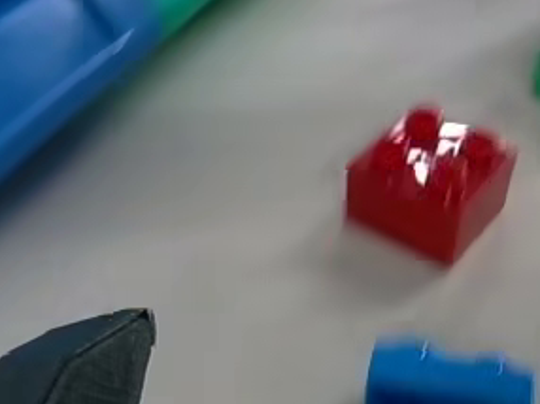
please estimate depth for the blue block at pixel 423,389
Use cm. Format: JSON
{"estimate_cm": 14.3}
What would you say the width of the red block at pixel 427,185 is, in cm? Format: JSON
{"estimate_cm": 3.6}
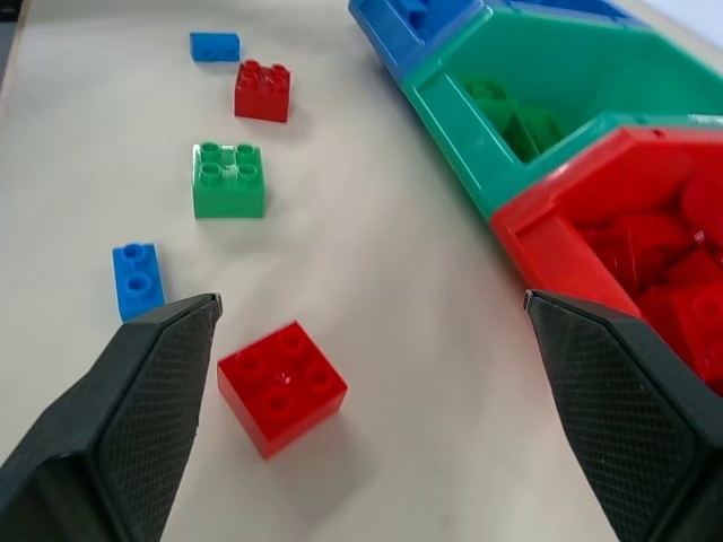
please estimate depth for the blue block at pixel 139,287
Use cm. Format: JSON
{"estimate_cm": 16.8}
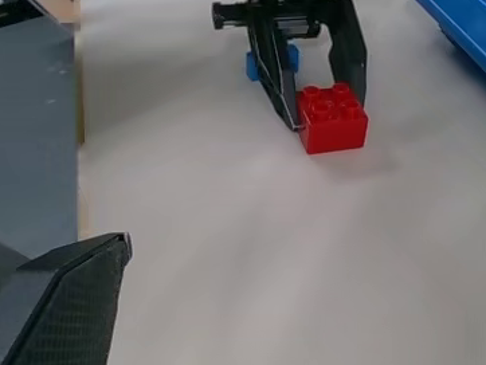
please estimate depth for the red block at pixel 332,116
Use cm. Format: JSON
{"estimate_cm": 27.0}
